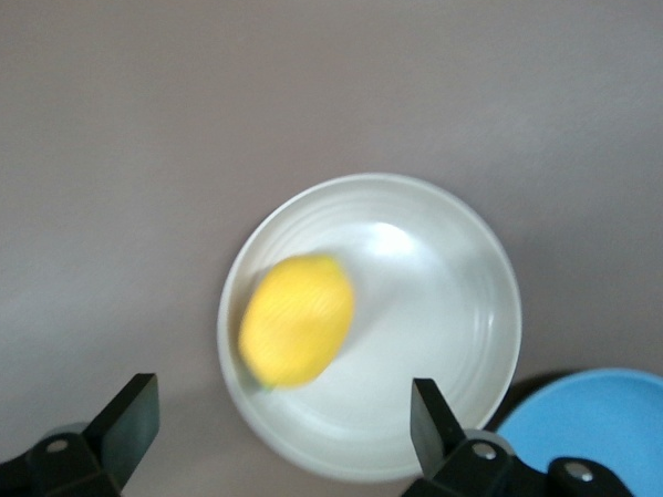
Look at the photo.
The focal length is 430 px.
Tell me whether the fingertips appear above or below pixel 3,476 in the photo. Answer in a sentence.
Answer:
In the photo, the fingertips are above pixel 3,476.
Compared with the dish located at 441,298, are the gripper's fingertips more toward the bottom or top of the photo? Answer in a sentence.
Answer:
The gripper's fingertips are nearer the bottom of the photo than the dish located at 441,298.
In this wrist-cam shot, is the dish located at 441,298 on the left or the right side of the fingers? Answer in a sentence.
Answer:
To line up with the dish located at 441,298, the gripper must shift right.
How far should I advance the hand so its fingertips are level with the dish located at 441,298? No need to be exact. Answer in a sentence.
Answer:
The fingertips would draw level with the dish located at 441,298 after a forward move of 13 cm.
